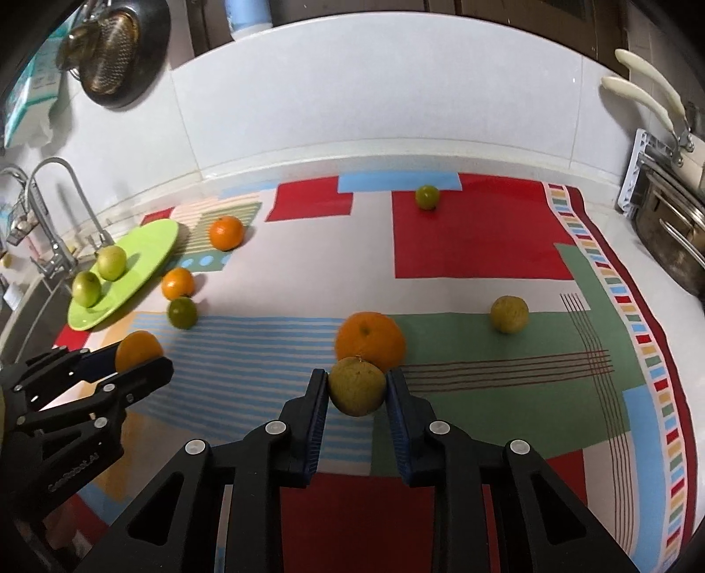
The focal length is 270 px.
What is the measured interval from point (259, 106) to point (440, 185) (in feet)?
0.867

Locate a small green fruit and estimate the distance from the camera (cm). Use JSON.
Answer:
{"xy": [426, 197], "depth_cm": 27.8}

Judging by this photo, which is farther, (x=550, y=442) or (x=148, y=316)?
(x=148, y=316)

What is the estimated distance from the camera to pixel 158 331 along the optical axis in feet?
0.669

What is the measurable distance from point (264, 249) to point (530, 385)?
26.4 cm

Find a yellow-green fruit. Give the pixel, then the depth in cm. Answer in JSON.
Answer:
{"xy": [357, 387], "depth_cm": 9.9}

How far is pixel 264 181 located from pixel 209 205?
0.095 m

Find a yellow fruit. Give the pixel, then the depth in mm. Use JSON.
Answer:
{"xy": [509, 314], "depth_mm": 155}

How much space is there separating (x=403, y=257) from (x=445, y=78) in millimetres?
248

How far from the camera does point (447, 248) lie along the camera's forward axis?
239 millimetres

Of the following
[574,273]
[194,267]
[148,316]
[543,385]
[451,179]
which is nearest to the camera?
[543,385]

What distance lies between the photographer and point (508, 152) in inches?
11.92

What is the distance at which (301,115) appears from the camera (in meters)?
0.307

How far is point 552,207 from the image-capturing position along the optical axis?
278mm

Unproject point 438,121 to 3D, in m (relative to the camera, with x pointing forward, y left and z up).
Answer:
(0.296, -0.110, 0.219)

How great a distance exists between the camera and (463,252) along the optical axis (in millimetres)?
233

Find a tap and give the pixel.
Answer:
(48, 224)

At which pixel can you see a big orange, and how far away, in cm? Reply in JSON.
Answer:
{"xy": [370, 339], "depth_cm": 14.1}

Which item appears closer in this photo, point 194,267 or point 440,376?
point 440,376

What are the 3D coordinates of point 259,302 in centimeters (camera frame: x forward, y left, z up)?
(21.5, 7.7, -1.3)

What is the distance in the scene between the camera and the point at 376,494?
0.108m

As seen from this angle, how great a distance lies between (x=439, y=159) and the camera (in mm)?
320
